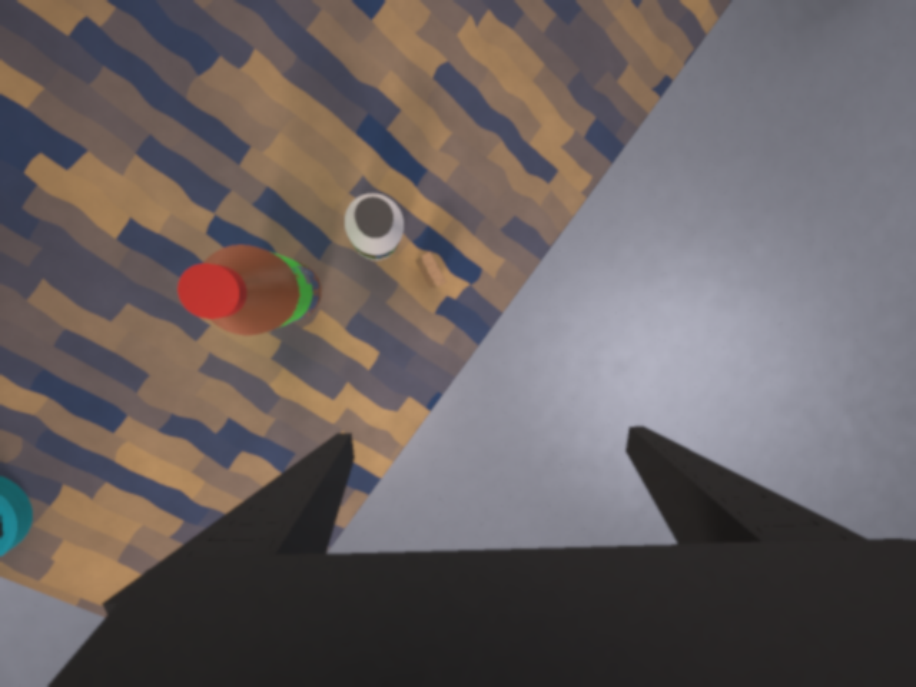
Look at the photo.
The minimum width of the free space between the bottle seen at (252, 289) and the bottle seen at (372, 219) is 5 cm.
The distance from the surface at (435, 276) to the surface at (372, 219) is 9 cm.
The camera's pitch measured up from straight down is 14 deg.
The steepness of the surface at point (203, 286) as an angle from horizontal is 0 deg.
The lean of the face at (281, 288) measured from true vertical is 25 deg.
